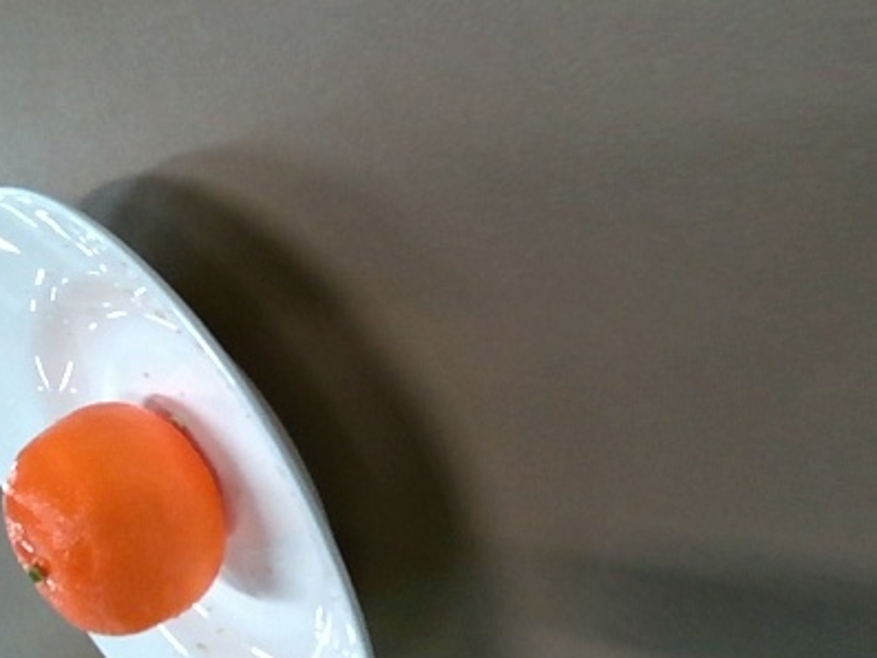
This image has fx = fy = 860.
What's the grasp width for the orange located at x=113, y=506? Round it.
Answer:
Best guess: 7 centimeters.
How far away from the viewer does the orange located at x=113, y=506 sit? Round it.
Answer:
25 centimeters or so.
